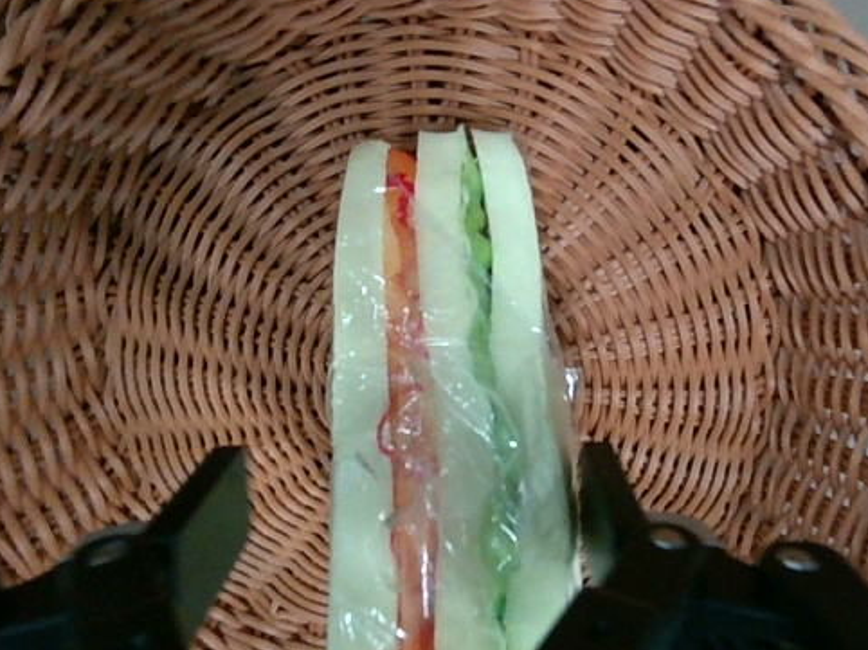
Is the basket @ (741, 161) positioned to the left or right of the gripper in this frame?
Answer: Right!
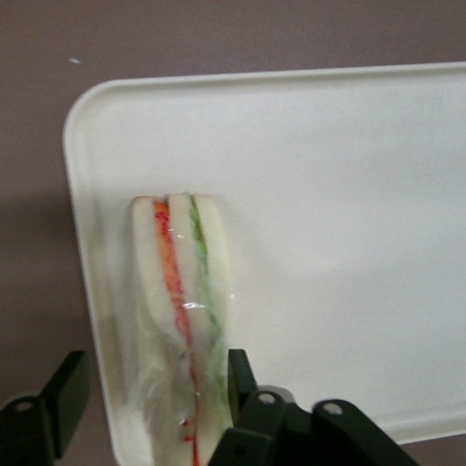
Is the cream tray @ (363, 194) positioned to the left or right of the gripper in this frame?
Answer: Right!
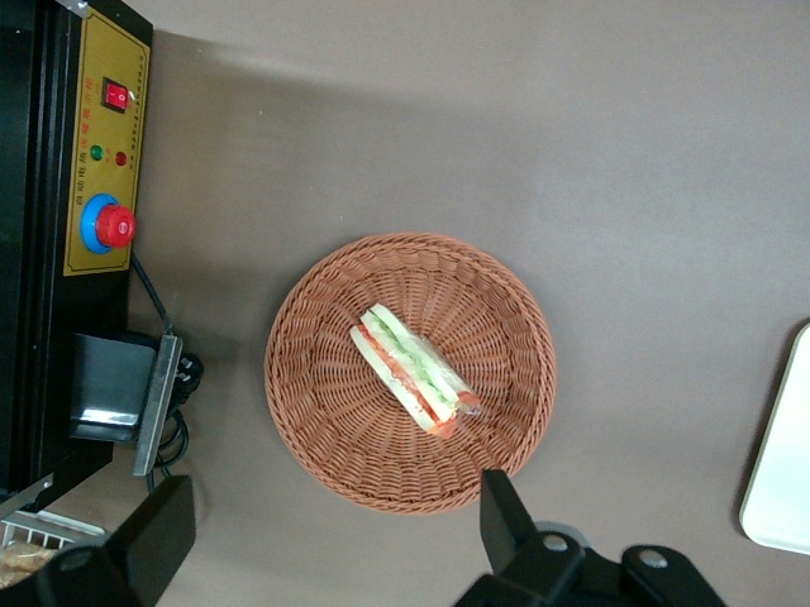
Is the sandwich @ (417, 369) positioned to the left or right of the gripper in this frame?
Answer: Right!
